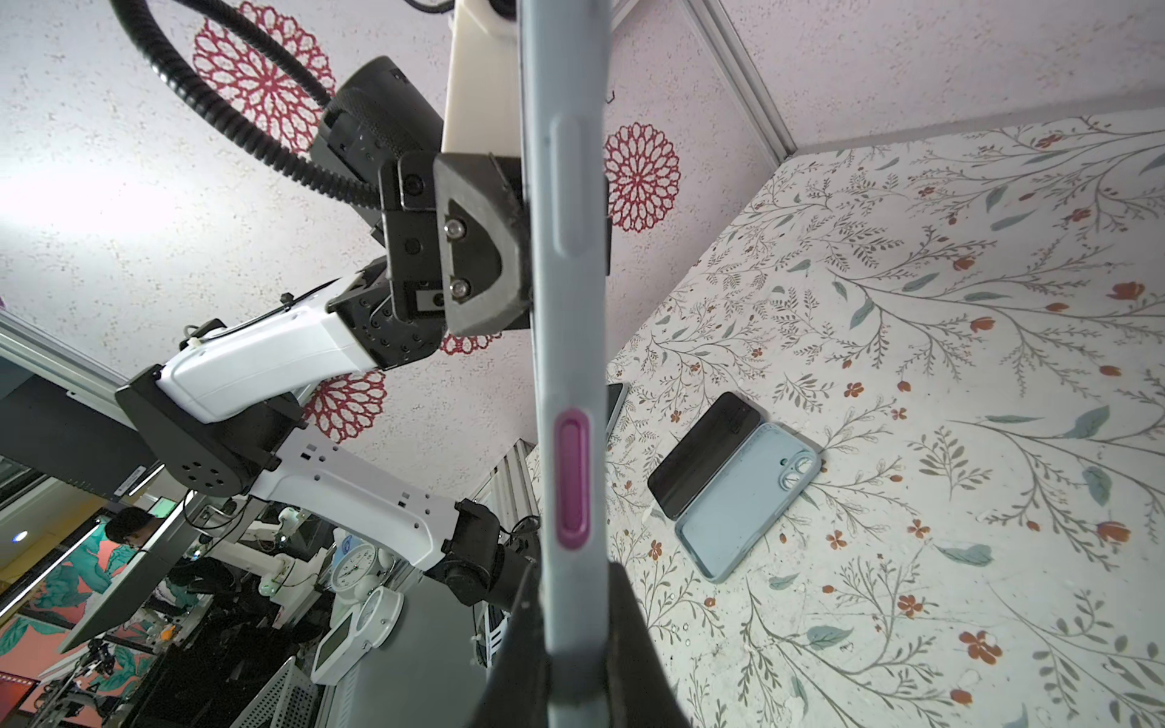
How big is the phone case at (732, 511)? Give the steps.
Physical span ≈ 15.1 cm
Edges: (692, 558), (797, 439)
Apparent span = √((797 − 692)² + (558 − 439)²) = 159 px
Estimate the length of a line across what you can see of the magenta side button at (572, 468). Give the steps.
Physical span ≈ 2.1 cm
Edges: (572, 409), (573, 549)
Apparent span = √((573 − 572)² + (549 − 409)²) = 140 px
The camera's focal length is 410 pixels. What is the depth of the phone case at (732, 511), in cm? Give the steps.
Depth = focal length × physical span / apparent span = 410 × 15.1 / 159 = 38.9 cm
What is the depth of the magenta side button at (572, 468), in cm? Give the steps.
Depth = focal length × physical span / apparent span = 410 × 2.1 / 140 = 6.2 cm
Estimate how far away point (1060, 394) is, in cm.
27.9
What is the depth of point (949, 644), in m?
0.248
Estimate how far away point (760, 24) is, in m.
0.626
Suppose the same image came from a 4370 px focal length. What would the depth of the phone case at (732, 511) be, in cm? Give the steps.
Depth = focal length × physical span / apparent span = 4370 × 15.1 / 159 = 415.0 cm
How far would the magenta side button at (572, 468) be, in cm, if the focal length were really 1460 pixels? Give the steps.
Depth = focal length × physical span / apparent span = 1460 × 2.1 / 140 = 21.9 cm
